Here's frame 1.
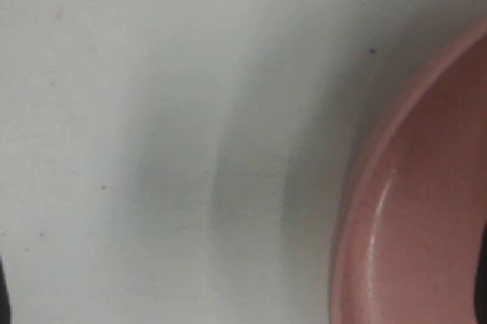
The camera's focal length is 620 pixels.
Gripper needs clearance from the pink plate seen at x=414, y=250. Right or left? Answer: Left.
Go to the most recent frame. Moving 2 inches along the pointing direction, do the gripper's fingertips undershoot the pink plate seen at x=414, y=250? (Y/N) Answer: Y.
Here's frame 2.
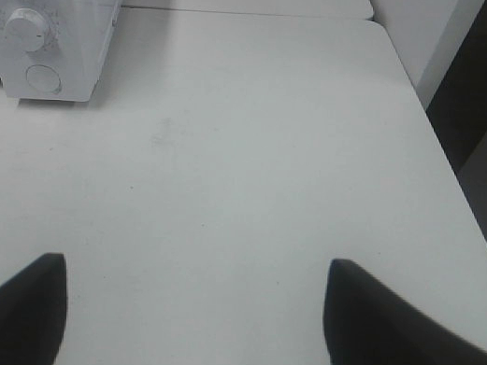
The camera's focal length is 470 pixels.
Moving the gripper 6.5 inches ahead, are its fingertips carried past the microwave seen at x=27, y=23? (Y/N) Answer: N.
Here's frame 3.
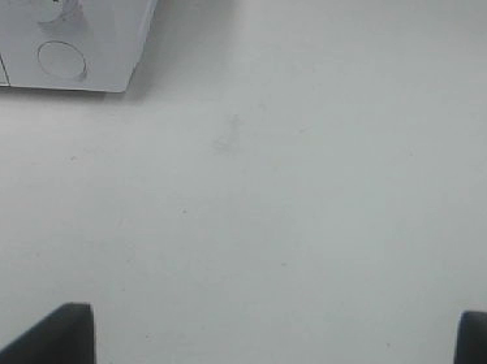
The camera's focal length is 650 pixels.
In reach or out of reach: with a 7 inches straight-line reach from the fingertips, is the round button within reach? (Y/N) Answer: N.
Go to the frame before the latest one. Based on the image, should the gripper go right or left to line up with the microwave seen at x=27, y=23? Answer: Left.
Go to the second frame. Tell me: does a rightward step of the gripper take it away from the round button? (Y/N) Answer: Y.
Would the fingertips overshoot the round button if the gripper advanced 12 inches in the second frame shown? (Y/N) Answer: N.
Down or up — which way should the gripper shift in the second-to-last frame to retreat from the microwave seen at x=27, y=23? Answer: Down.
